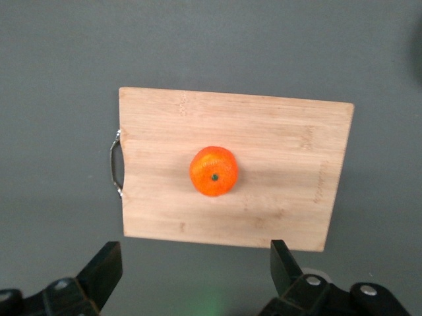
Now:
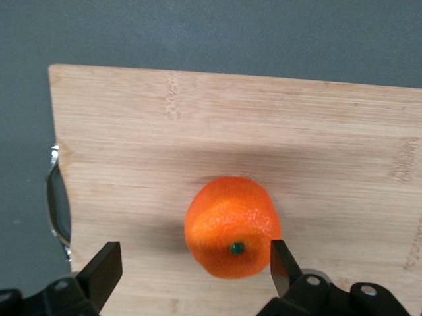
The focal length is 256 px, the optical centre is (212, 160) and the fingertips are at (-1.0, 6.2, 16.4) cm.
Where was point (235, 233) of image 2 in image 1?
[213, 169]
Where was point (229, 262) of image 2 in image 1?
[211, 184]
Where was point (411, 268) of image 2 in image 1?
[319, 202]
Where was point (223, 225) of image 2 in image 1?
[208, 165]
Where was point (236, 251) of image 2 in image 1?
[214, 178]
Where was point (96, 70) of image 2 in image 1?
[143, 90]
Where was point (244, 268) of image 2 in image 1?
[219, 188]
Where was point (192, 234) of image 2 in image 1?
[192, 172]
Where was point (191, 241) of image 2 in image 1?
[192, 175]
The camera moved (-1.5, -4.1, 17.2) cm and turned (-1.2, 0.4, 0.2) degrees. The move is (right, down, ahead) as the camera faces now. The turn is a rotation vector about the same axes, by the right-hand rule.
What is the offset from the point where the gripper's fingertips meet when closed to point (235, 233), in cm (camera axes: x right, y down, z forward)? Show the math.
In image 1: (213, 169)
Lens distortion: small
With the camera's turn undone = (213, 169) rotated by (1.2, -0.4, -0.2) degrees = (211, 164)
Disparity in y = 164 - 233 = -69 px
Pixels from centre = 164 - 160 = 4 px
Depth = (focal length * move down - pixels from centre * move ahead) / disparity = (256 * (-4.1) - 4 * 17.2) / (-69) = (-1049.6 - 68.8) / (-69) = -1118.4 / (-69) = 16.2 cm
Right of the camera = (x - centre x) * depth / focal length = (235 - 212) * 16.2 / 256 = 1.5 cm
Down from the camera = (y - centre y) * depth / focal length = (233 - 160) * 16.2 / 256 = 4.6 cm
From the fingertips = (right, down, depth) - fingertips = (1.5, 4.6, 16.2) - (-1.0, 6.2, 16.4) = (2.5, -1.6, -0.2) cm
Is that point where the fingertips would close? maybe
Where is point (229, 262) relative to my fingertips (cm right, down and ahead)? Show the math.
In image 1: (211, 184)
Lens distortion: small
With the camera's turn undone = (211, 184) rotated by (1.2, -0.4, -0.2) degrees = (209, 179)
Disparity in y = 179 - 262 = -83 px
Pixels from centre = 179 - 160 = 19 px
Depth = (focal length * move down - pixels from centre * move ahead) / disparity = (256 * (-4.1) - 19 * 17.2) / (-83) = (-1049.6 - 326.8) / (-83) = -1376.4 / (-83) = 16.6 cm
Right of the camera = (x - centre x) * depth / focal length = (229 - 212) * 16.6 / 256 = 1.1 cm
Down from the camera = (y - centre y) * depth / focal length = (262 - 160) * 16.6 / 256 = 6.6 cm
From the fingertips = (right, down, depth) - fingertips = (1.1, 6.6, 16.6) - (-1.0, 6.2, 16.4) = (2.1, 0.4, 0.2) cm
Is that point where the fingertips would close? maybe
